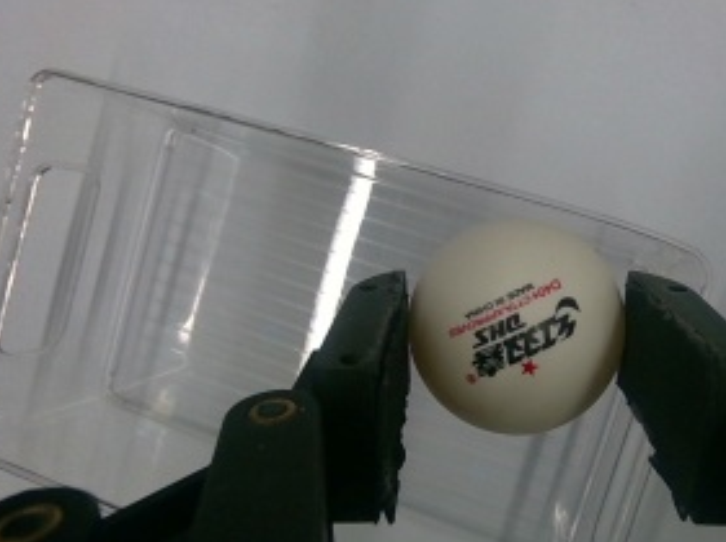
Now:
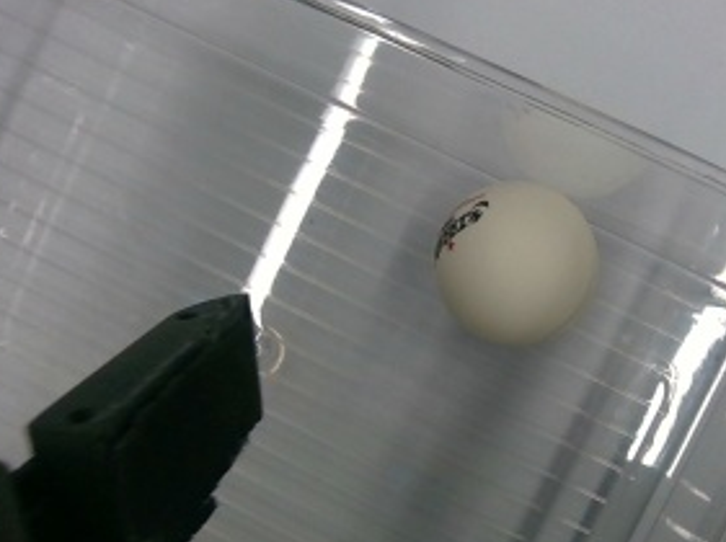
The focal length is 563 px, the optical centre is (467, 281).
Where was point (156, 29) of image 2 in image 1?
[268, 154]
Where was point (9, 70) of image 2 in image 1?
[188, 193]
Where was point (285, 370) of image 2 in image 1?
hidden
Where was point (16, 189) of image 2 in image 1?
[201, 263]
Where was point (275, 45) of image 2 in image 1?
[338, 151]
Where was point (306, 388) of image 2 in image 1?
hidden
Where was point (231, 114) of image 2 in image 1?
[319, 197]
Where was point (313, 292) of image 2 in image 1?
hidden
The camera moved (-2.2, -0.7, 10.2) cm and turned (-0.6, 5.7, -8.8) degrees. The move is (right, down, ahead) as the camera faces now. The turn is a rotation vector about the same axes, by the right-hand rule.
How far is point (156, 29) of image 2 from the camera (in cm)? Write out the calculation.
Match in image 1: (268, 154)
Lens distortion: small
Corrected for the turn = (268, 154) rotated by (0.6, -5.7, 8.8) degrees = (226, 108)
Shift in y = 108 − 29 = 79 px
Pixels from centre = 108 − 281 = -173 px
Depth = (focal length × move down − pixels from centre × move ahead) ÷ shift = (563 × (-0.7) − (-173) × 10.2) ÷ 79 = (-394.1 − (-1764.6)) ÷ 79 = 1370.5 ÷ 79 = 17.3 cm
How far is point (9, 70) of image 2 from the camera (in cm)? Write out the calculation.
Match in image 1: (188, 193)
Lens distortion: small
Corrected for the turn = (188, 193) rotated by (0.6, -5.7, 8.8) degrees = (133, 133)
Shift in x = 133 − 9 = 124 px
Pixels from centre = 133 − 467 = -334 px
Depth = (focal length × move right − pixels from centre × move ahead) ÷ shift = (563 × (-2.2) − (-334) × 10.2) ÷ 124 = (-1238.6 − (-3406.8)) ÷ 124 = 2168.2 ÷ 124 = 17.5 cm
